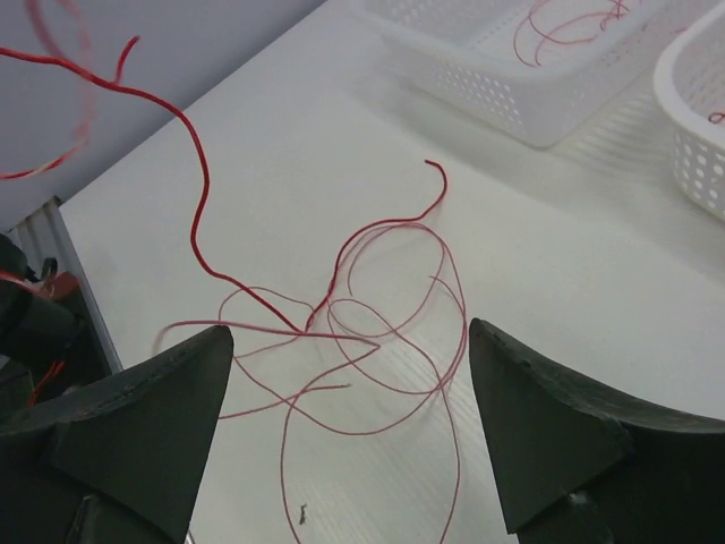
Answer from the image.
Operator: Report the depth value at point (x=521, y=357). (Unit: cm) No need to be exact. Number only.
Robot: 11
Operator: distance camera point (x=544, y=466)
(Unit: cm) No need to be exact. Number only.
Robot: 9
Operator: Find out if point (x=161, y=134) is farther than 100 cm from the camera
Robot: No.
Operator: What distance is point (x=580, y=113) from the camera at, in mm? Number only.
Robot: 360
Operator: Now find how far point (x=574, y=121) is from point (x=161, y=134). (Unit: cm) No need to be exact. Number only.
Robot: 55
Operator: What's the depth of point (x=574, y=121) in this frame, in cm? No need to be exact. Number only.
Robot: 36
